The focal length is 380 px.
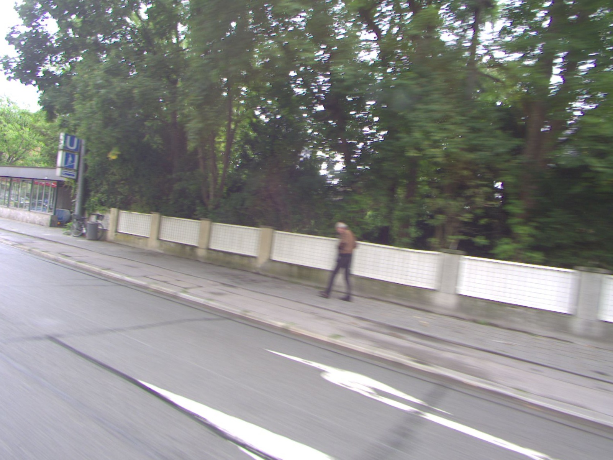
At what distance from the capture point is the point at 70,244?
1403 cm

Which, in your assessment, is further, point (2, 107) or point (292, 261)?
point (2, 107)

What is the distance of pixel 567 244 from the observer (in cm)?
811

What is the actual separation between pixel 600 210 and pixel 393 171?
4.41 metres

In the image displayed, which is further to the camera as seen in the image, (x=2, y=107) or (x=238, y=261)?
(x=2, y=107)

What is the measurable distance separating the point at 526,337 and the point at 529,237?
2670mm

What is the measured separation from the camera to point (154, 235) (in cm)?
1499

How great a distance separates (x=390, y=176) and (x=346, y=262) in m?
2.61

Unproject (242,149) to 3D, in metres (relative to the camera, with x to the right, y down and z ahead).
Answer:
(-2.99, -3.59, 17.64)

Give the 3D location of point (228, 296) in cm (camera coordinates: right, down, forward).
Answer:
(-177, 145, 849)

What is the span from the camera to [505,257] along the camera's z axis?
341 inches

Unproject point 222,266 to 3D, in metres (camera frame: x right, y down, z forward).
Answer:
(-2.87, 1.19, 12.91)

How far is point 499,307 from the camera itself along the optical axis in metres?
8.51

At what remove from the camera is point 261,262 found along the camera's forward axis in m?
12.1

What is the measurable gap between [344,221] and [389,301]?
267 centimetres

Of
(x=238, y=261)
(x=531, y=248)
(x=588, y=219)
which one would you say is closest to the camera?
(x=588, y=219)

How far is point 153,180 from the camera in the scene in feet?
48.4

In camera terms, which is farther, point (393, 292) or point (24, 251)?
point (24, 251)

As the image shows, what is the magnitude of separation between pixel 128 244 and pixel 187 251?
357 centimetres

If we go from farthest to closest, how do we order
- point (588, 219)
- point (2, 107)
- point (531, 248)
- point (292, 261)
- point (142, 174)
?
point (2, 107)
point (142, 174)
point (292, 261)
point (531, 248)
point (588, 219)

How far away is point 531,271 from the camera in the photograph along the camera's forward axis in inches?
332

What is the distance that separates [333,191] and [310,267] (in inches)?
89.6

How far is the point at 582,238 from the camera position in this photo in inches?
320
